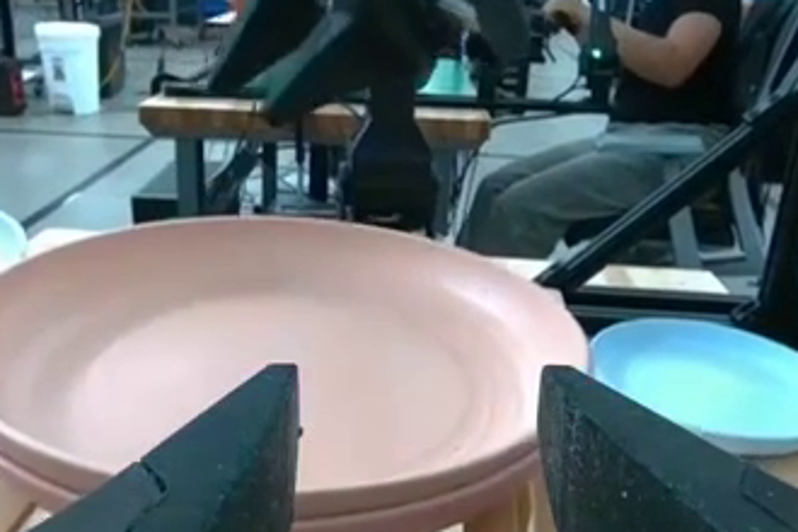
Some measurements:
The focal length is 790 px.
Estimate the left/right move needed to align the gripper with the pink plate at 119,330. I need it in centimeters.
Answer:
About 9.0 centimeters left, I think.
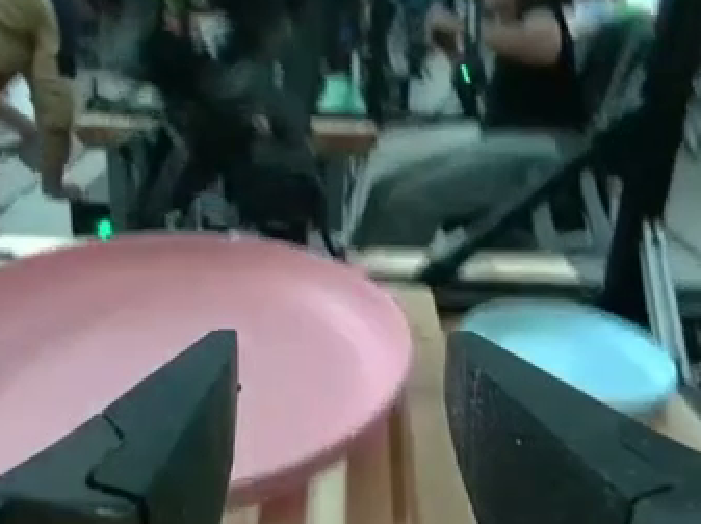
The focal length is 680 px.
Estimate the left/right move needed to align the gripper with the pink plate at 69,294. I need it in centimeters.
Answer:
About 10.2 centimeters left, I think.
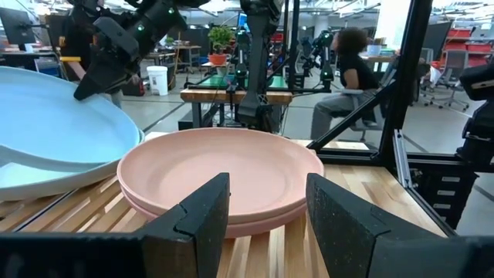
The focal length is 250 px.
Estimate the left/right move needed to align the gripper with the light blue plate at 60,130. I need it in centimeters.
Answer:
About 26.0 centimeters left, I think.
